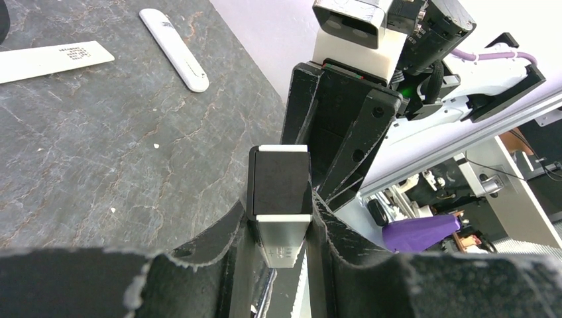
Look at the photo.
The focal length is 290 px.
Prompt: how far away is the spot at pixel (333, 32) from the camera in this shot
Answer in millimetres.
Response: The camera is 187 mm from the spot at pixel (333, 32).

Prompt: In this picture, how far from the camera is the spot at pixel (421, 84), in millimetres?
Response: Somewhere near 290 mm.

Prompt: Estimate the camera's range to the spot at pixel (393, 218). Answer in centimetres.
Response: I'd say 107.3 cm.

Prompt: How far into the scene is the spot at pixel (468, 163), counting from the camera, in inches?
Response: 35.7 in.

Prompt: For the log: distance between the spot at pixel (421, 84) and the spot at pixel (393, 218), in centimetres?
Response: The distance is about 88.0 cm.

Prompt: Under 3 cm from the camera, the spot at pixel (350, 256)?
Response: no

